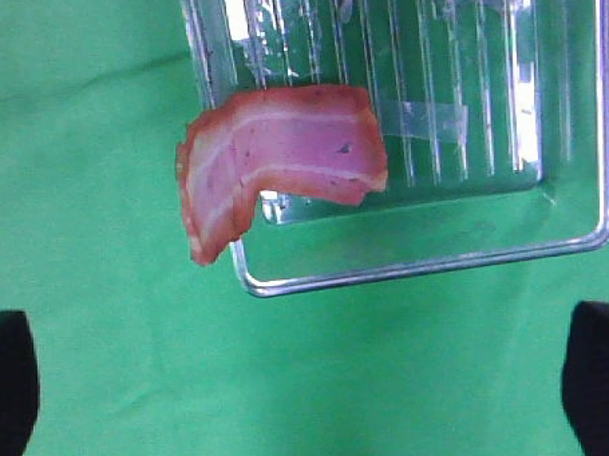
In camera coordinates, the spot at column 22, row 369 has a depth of 4.5 inches.
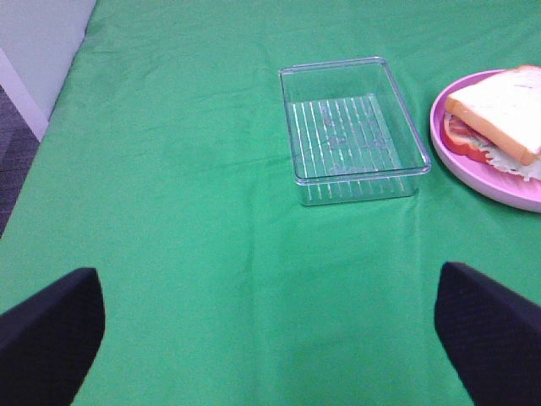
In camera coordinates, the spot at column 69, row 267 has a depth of 16.3 inches.
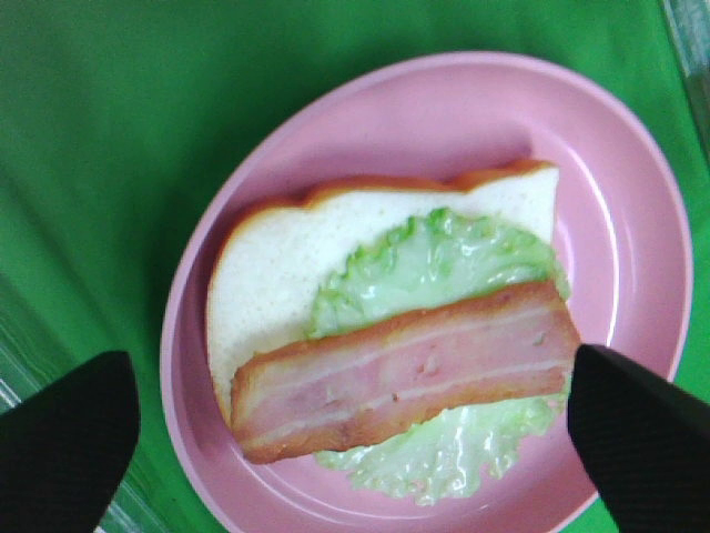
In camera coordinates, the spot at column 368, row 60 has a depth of 7.8 inches.
